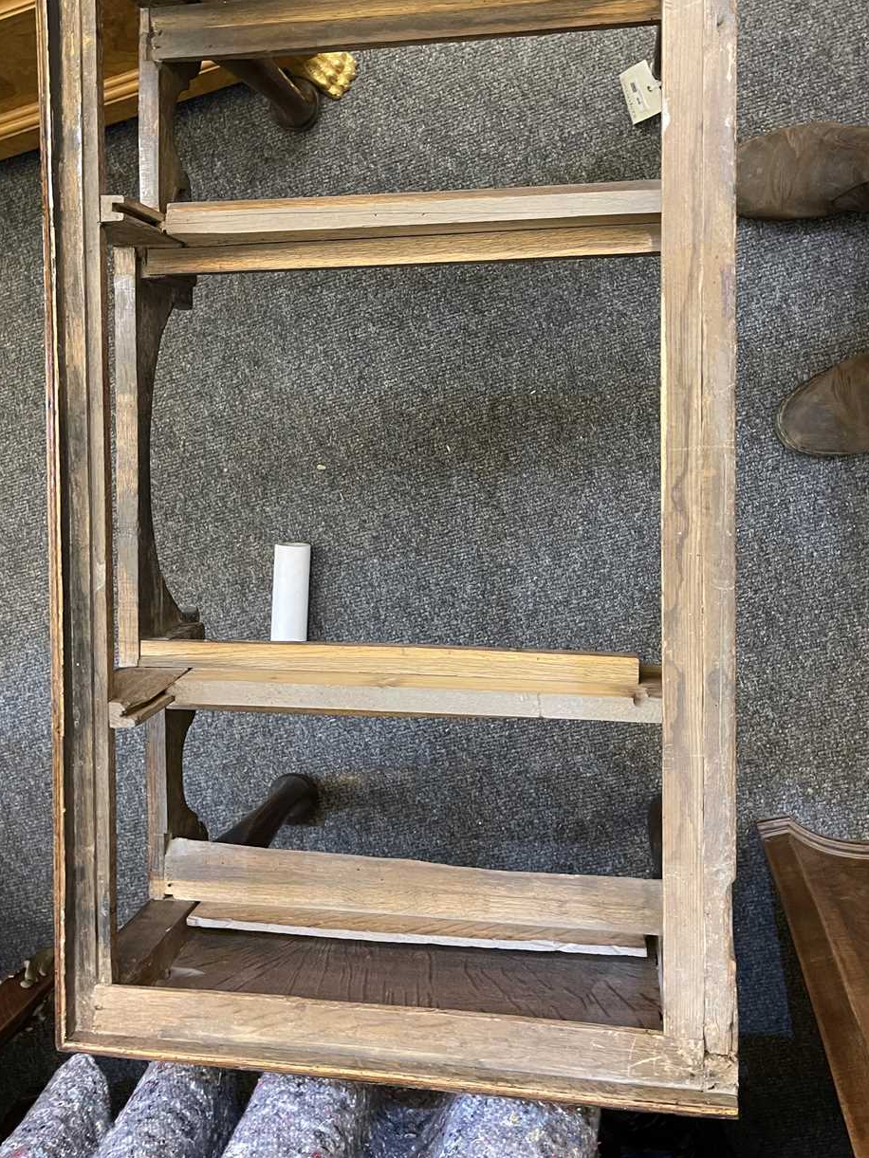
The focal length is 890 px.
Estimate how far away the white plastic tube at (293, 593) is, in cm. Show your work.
Edges: (292, 543), (288, 643)
Real size ≈ 15.7 cm
Size in pixels = √((292 - 288)² + (643 - 543)²) = 100 px
Depth = focal length · real size / size in pixels = 890 · 15.7 / 100 = 139.7 cm
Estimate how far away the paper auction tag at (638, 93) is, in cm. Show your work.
Edges: (633, 64), (650, 120)
Real size ≈ 8.7 cm
Size in pixels = √((650 - 633)² + (120 - 64)²) = 59 px
Depth = focal length · real size / size in pixels = 890 · 8.7 / 59 = 131.2 cm
